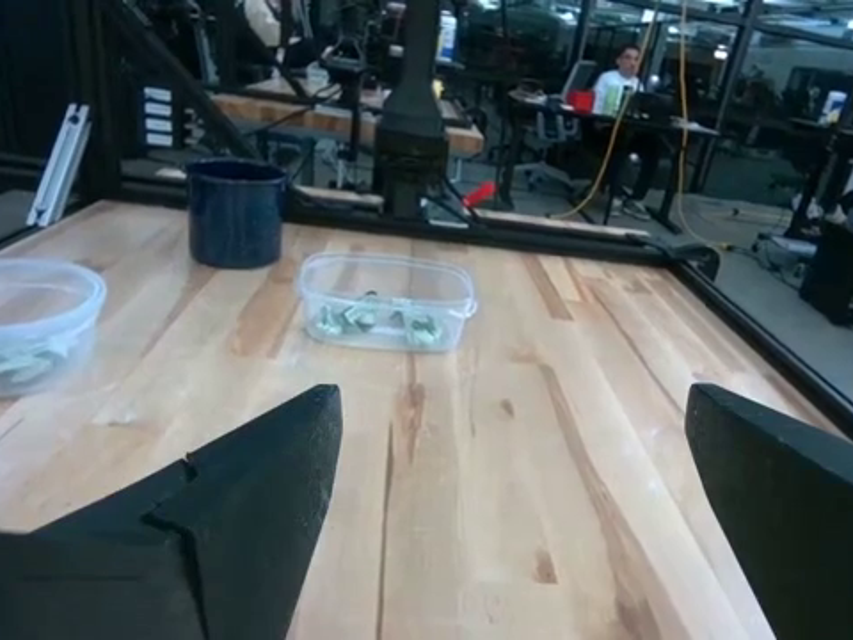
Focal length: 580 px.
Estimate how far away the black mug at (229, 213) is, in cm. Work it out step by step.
Physical size ≈ 8.6 cm
Opposite edges: (189, 213), (283, 213)
Size in the image = 283 − 189 = 94 px
Distance from the camera = focal length × physical size ÷ size in the image = 580 × 8.6 ÷ 94 = 53.1 cm
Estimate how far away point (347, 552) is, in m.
0.28
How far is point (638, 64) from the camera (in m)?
3.35
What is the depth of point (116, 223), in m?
0.63
